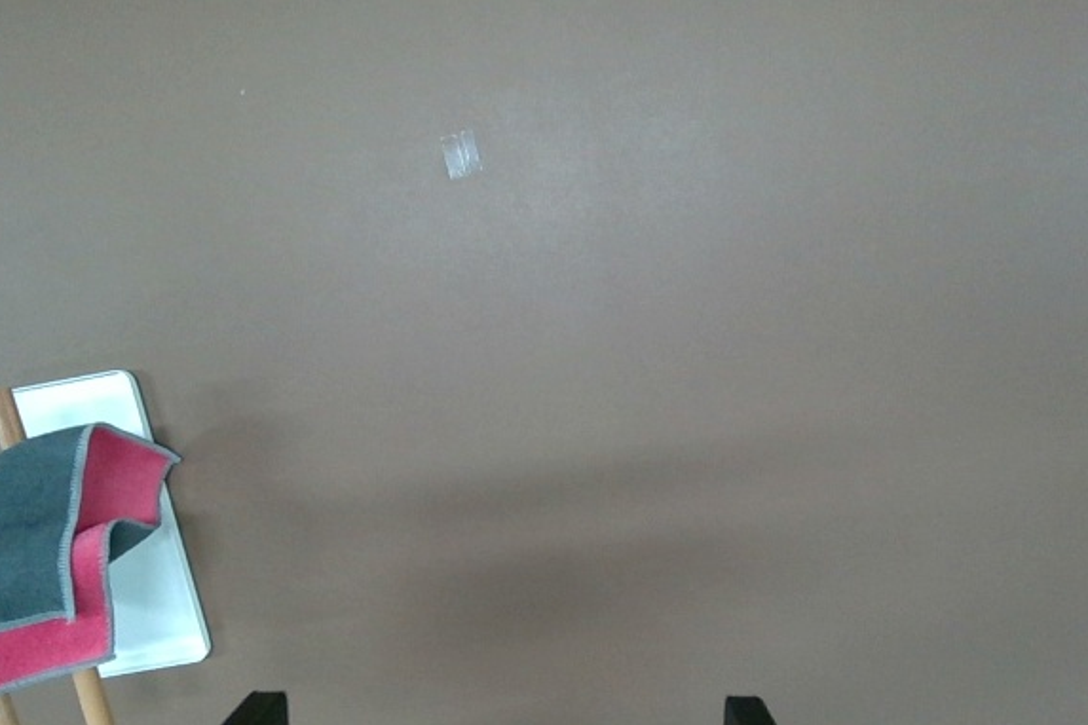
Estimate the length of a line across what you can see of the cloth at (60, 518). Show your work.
Actual size ≈ 15.9 cm
Edge pixels: (60, 431), (60, 672)
Size in the image = 672 − 431 = 241 px
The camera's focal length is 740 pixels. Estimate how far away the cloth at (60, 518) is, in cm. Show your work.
Distance from the camera = focal length × actual size ÷ size in the image = 740 × 15.9 ÷ 241 = 48.8 cm
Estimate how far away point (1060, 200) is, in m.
0.53
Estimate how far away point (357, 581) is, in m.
0.59
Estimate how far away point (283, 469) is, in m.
0.57
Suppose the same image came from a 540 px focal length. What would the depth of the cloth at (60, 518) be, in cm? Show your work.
Distance from the camera = focal length × actual size ÷ size in the image = 540 × 15.9 ÷ 241 = 35.6 cm
